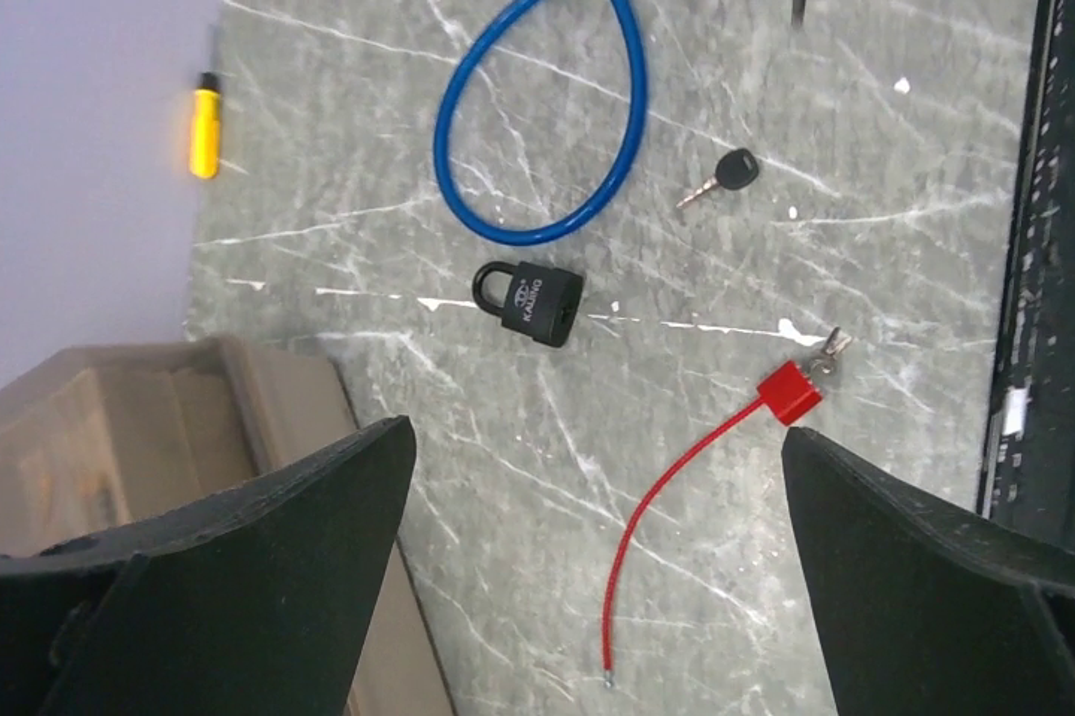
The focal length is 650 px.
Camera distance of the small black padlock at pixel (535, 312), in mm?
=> 475 millimetres
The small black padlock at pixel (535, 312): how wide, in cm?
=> 5.1 centimetres
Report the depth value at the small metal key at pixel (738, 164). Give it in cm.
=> 45.4 centimetres
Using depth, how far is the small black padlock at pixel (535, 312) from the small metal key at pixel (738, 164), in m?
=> 0.180 metres
